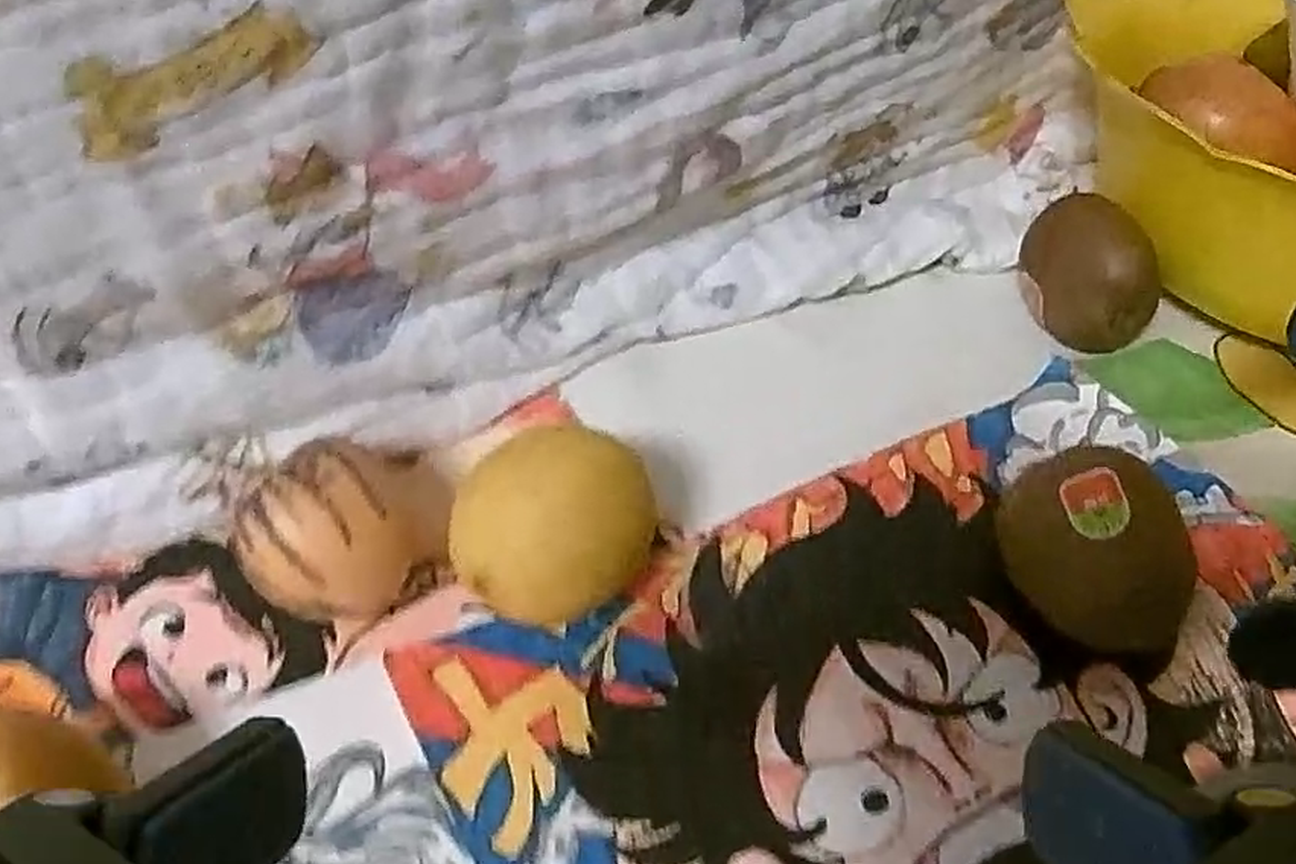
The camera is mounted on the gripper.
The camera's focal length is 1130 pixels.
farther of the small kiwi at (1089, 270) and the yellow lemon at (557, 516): The small kiwi.
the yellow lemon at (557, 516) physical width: 6.1 centimeters.
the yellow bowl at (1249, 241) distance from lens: 37.3 centimeters.
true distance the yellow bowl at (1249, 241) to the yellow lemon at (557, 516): 27.3 centimeters.
